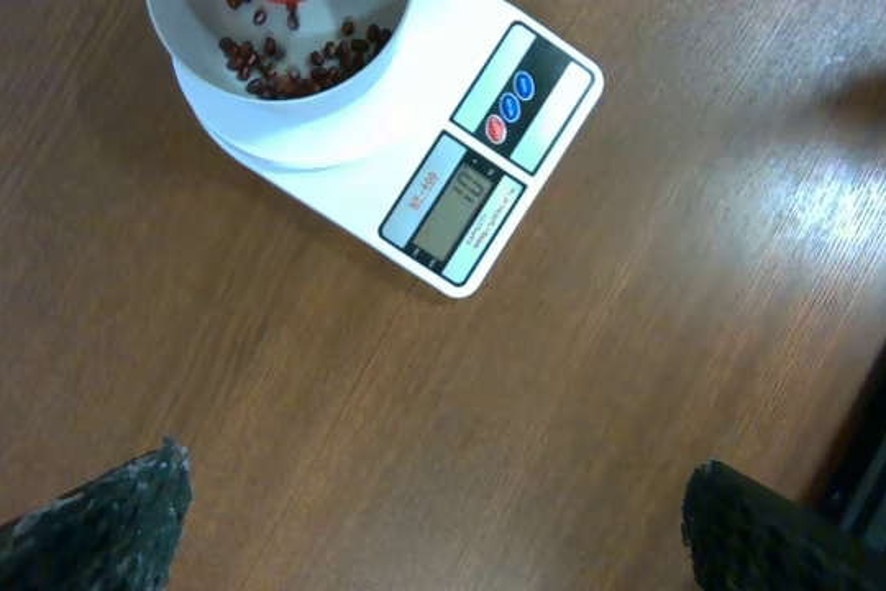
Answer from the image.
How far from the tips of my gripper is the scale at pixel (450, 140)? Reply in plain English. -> It's 22.8 centimetres.
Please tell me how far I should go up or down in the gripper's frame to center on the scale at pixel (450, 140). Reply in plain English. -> It's 2.1 centimetres up in the gripper's frame.
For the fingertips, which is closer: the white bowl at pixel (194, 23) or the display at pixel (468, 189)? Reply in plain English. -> Closest is the display.
